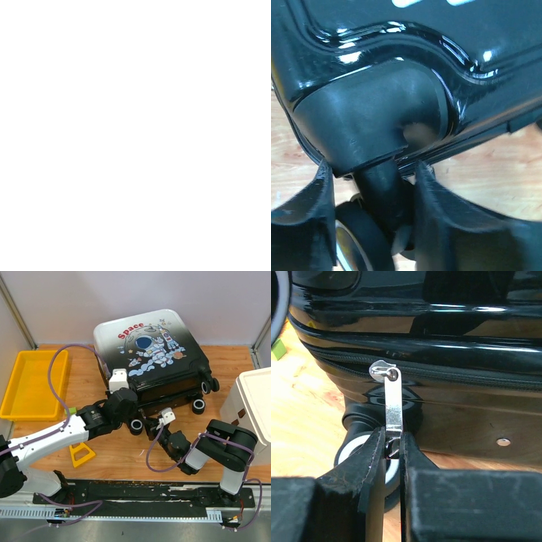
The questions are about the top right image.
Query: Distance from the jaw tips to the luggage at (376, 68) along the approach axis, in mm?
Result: 22
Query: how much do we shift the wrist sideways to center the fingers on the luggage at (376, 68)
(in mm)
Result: left: 2
